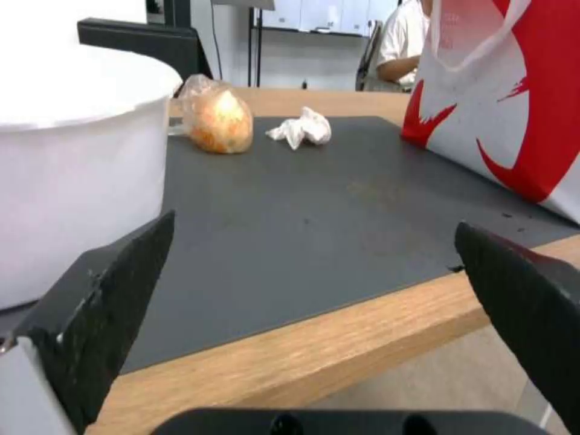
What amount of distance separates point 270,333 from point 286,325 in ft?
0.04

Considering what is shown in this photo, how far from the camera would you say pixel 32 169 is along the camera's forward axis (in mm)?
148

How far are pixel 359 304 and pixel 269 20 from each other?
2684 millimetres

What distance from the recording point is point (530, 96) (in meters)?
0.33

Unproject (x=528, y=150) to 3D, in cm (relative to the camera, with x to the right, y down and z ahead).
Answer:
(29.2, -6.3, 35.4)

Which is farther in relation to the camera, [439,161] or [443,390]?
[443,390]

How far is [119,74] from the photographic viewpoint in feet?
0.85

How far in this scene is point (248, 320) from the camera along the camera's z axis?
195 mm

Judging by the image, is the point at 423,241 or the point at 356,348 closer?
the point at 356,348

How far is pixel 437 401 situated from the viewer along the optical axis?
1.09 m

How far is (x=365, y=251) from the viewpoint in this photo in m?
0.27

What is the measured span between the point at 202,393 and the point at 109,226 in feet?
0.35

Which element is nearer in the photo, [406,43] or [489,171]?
[489,171]

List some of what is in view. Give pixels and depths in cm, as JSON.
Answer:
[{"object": "bowl", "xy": [78, 175], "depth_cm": 16.5}]

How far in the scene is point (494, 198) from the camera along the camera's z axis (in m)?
0.38

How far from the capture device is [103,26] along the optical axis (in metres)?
0.52

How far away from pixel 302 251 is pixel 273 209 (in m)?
0.06

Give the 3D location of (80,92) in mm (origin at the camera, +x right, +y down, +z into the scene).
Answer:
(-198, -90, 275)
